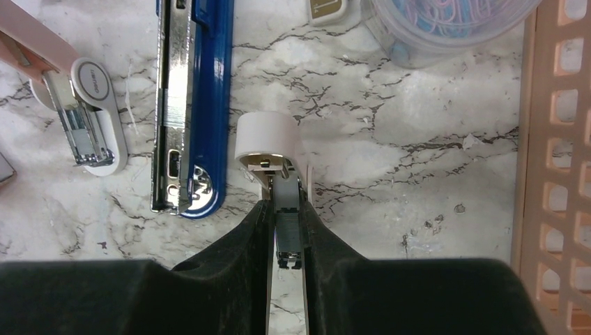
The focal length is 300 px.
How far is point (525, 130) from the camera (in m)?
0.15
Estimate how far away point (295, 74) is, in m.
0.16
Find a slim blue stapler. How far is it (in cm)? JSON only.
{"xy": [196, 21], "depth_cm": 14.0}
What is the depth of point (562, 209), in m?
0.14
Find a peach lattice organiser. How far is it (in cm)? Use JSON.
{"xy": [553, 199], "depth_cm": 14.3}
